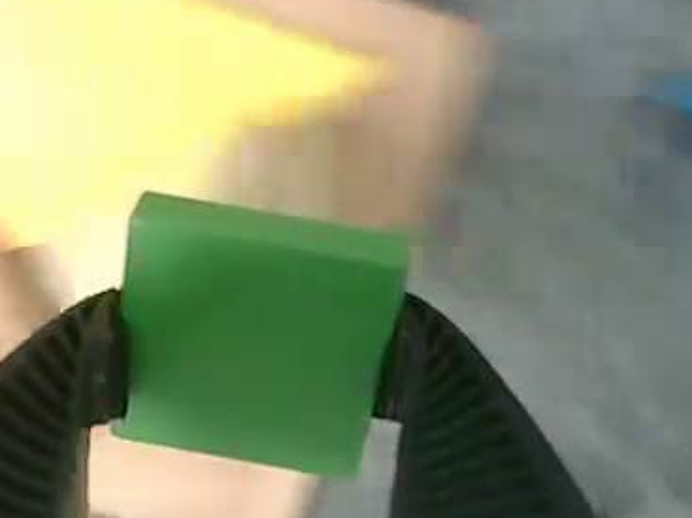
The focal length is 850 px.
Prompt: What depth would a depth sensor at the camera report for the thick green square at (261, 300)? Tell me briefly.
Response: The thick green square at (261, 300) sits 4 inches from the camera.

Prompt: Before the grasp: does the thick green square at (261, 300) fit within a 0.9 inches grip aperture? Write 1 for yes and 0 for no.
Response: 0

